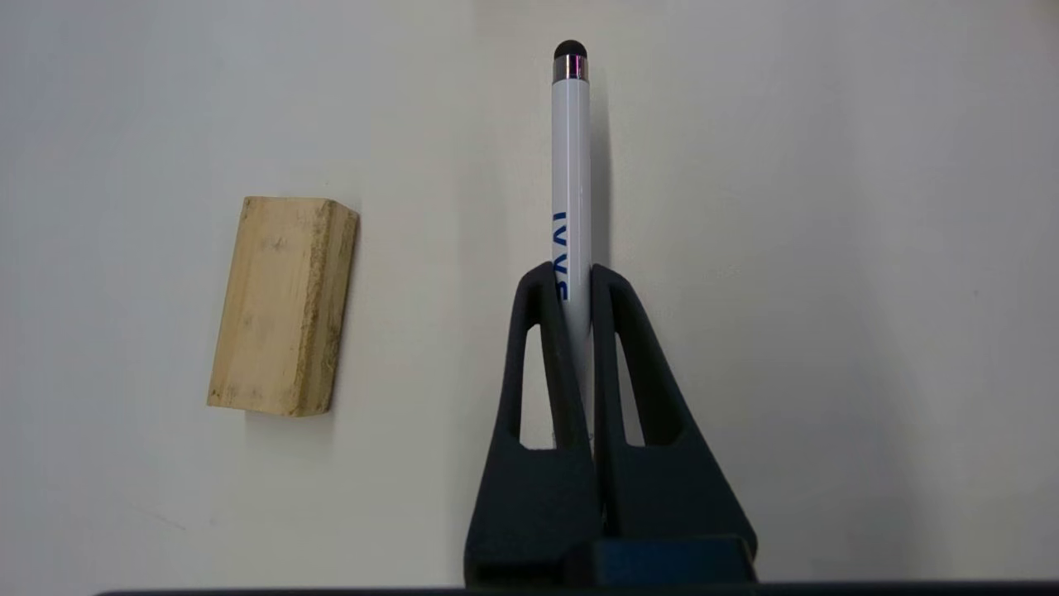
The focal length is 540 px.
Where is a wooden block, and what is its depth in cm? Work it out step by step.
Pixel: (288, 276)
Opposite edges: (267, 411), (298, 198)
Apparent size = √((298 - 267)² + (411 - 198)²) = 215 px
Physical size ≈ 5.7 cm
Distance from the camera = focal length · physical size / apparent size = 540 · 5.7 / 215 = 14.3 cm
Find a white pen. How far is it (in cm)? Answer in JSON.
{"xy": [572, 189], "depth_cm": 11.7}
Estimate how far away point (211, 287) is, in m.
0.169
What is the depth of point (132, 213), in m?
0.182
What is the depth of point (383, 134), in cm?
16.3
